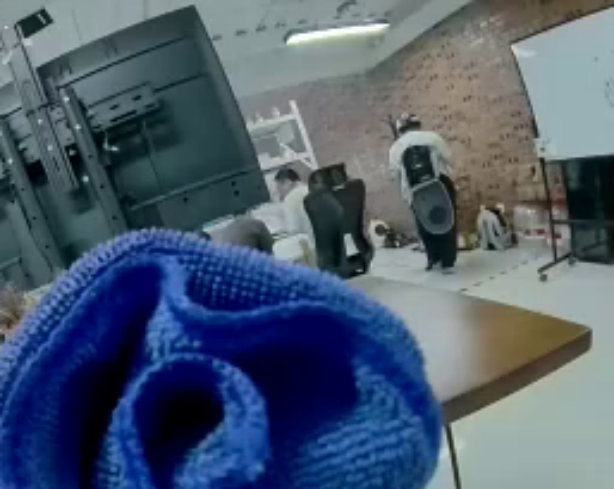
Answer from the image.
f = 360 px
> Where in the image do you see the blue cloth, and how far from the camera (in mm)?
(189, 461), 52 mm
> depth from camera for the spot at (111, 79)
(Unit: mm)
1031 mm
